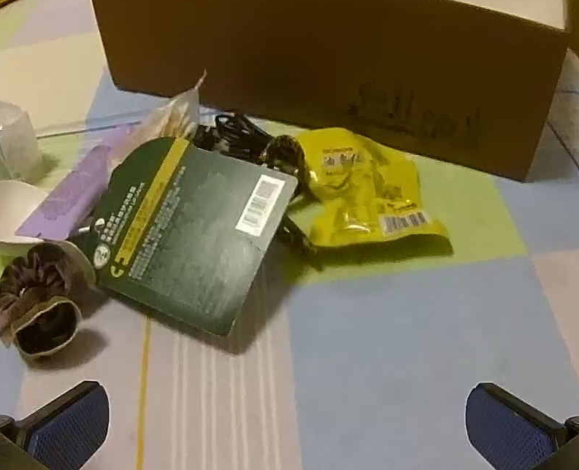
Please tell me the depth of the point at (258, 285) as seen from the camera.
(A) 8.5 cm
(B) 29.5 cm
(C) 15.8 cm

(B)

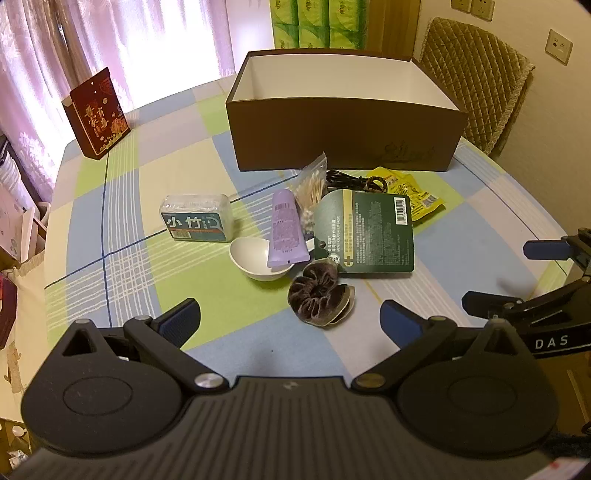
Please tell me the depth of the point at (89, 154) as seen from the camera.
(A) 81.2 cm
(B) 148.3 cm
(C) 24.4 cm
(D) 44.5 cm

(D)

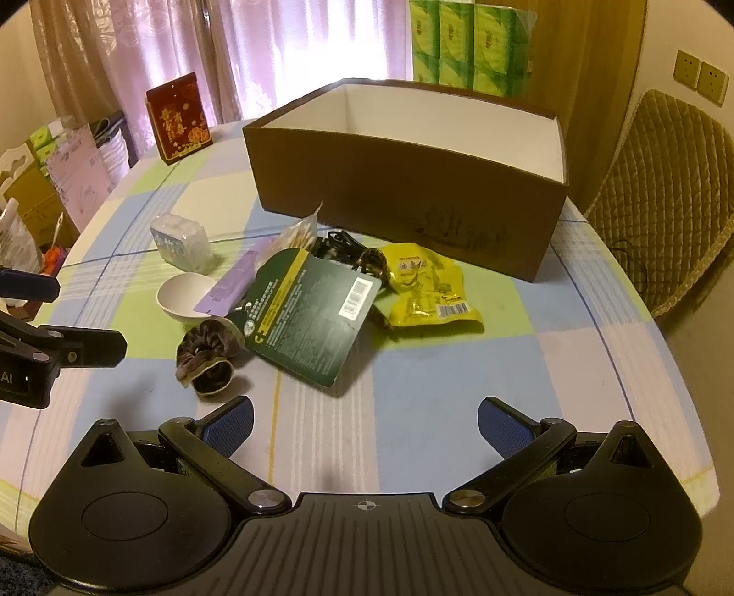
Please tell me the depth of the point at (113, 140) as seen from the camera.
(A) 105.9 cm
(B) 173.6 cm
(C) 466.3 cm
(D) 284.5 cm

(A)

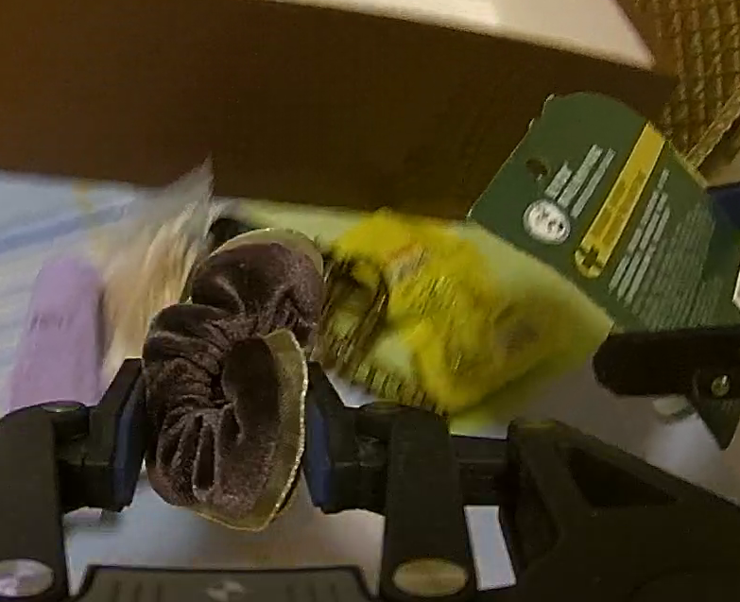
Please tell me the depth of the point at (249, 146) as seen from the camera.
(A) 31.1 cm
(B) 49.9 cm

(A)

